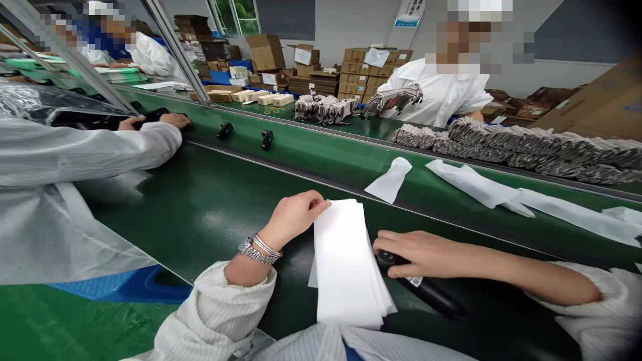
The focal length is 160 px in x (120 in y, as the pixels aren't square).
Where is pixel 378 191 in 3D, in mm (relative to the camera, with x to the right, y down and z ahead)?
(157, 32, 410)

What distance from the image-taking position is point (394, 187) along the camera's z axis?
0.418 m

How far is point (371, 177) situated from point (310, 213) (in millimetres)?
290

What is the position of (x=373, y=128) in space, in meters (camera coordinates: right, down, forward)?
(0.324, -0.407, 0.916)

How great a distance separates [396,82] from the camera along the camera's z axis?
0.802 metres

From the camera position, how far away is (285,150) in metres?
0.580

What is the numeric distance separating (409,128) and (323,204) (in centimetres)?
56.4

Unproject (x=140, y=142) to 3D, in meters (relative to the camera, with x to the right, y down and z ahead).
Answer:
(-0.454, -0.135, 0.405)

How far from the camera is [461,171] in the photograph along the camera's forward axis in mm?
459

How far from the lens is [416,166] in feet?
1.790

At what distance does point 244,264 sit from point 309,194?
0.162 metres

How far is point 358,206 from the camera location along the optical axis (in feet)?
1.110

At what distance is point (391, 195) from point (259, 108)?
3.488ft

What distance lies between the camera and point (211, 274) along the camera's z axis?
0.705 feet

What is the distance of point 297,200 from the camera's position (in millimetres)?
266

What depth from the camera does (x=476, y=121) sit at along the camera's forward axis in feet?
1.669

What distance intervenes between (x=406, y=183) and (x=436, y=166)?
0.389 ft
